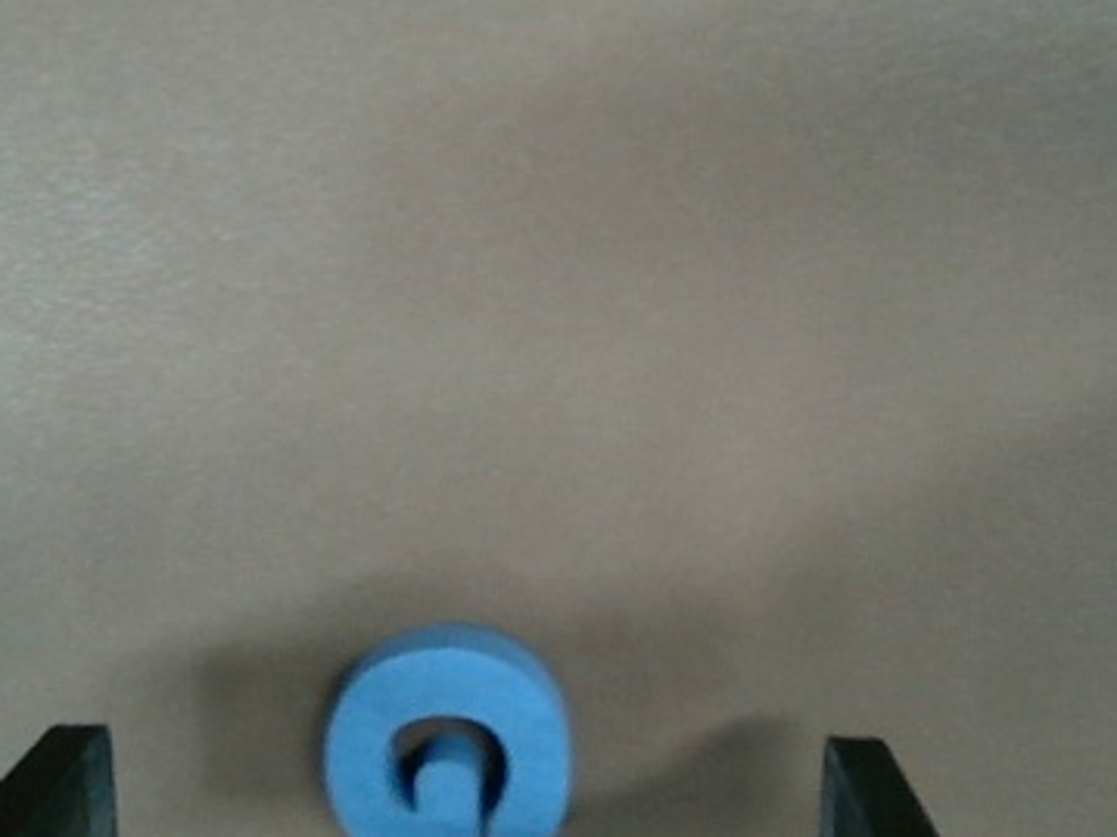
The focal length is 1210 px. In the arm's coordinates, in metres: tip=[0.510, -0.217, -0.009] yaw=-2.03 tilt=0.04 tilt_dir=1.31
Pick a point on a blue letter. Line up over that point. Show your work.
Blue letter: at (437, 748)
Going straight down, the gripper lands at: (469, 793)
Offset right in the image ≈ -0.004 m
Offset up in the image ≈ 0.009 m
Image right, in the arm's axes = (cos(yaw), sin(yaw)) = (cos(-2.03), sin(-2.03)) = (-0.443, -0.896)
Image up, in the arm's axes = (-sin(yaw), cos(yaw)) = (0.896, -0.443)
Move = offset right · image right + offset up · image up = -0.004 · (-0.443, -0.896) + 0.009 · (0.896, -0.443) = (0.010, 0.000) m
New position = tip + move = (0.510, -0.217) + (0.010, 0.000) = (0.520, -0.217) m
Distance to move = √(0.010² + 0.000²) = 0.010 m
Already lined up (within 0.02 m)? 0.010 < 0.02, so yes
